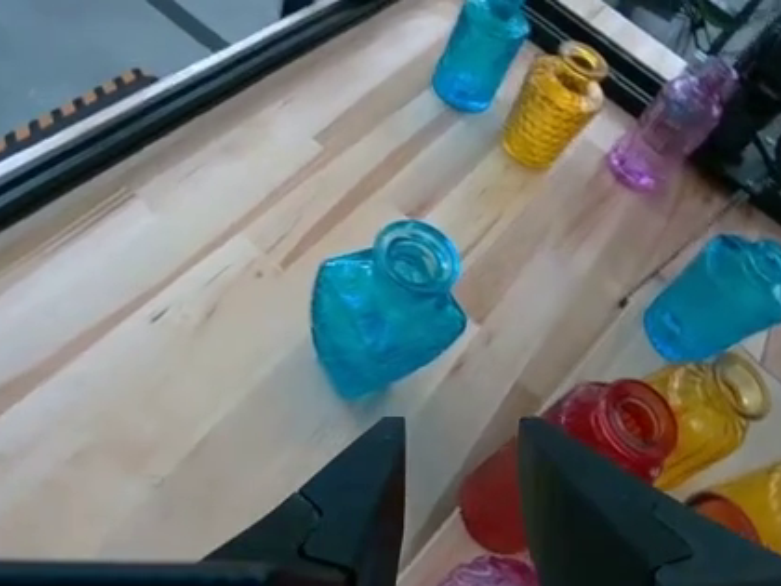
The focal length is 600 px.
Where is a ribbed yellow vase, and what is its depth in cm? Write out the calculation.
Position in the image: (562, 99)
Edges: (524, 80), (581, 127)
Size in the image = √((581 − 524)² + (127 − 80)²) = 74 px
Physical size ≈ 6.6 cm
Distance from the camera = focal length × physical size ÷ size in the image = 600 × 6.6 ÷ 74 = 53.5 cm
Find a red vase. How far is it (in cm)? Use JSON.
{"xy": [616, 415], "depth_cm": 24.2}
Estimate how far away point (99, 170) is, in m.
0.412
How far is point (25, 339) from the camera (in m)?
0.346
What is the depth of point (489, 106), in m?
0.595
